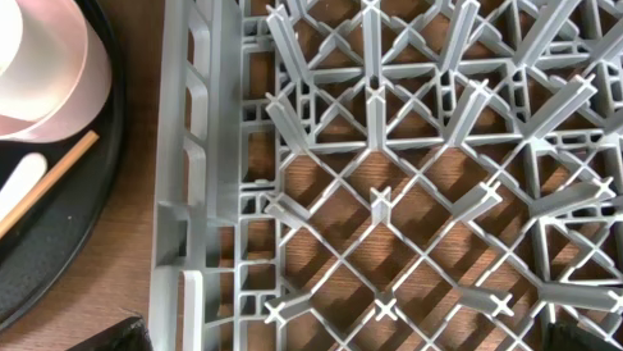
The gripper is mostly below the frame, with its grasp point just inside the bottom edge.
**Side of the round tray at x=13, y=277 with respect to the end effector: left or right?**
left

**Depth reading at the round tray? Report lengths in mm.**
303

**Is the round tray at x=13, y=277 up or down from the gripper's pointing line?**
down

